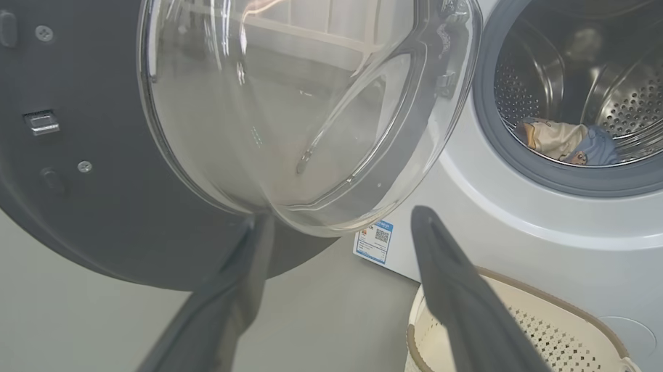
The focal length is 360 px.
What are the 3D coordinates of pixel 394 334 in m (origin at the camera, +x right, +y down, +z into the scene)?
(0.115, 0.268, 0.628)

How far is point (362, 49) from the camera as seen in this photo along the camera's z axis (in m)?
0.322

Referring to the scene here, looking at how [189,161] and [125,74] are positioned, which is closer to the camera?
[125,74]

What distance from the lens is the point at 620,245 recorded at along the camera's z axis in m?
0.486

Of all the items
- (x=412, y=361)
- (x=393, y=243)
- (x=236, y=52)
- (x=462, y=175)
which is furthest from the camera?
(x=393, y=243)

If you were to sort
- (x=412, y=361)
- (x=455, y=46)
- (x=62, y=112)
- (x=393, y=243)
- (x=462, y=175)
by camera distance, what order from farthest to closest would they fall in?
(x=393, y=243)
(x=462, y=175)
(x=412, y=361)
(x=455, y=46)
(x=62, y=112)

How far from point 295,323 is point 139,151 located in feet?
1.600

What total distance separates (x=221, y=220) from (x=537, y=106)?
78.1 cm

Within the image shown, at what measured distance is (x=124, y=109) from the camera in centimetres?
21.2

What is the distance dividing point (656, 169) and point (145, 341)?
0.786 meters

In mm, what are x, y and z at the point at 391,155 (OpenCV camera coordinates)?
(70, -34, 406)

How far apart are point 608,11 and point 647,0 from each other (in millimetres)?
62

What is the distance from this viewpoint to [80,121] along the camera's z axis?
19.9 centimetres

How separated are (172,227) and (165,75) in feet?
0.364

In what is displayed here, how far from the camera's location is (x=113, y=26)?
191 mm

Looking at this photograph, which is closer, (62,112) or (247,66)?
(62,112)

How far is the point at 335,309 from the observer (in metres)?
0.662

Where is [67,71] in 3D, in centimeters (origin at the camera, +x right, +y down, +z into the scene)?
(-13.5, -5.9, 18.5)

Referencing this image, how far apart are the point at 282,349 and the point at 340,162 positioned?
0.375 meters

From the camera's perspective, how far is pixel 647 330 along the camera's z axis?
515 millimetres

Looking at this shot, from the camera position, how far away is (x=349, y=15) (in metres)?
0.293

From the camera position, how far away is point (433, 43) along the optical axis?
36.2 centimetres

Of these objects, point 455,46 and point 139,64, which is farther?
point 455,46
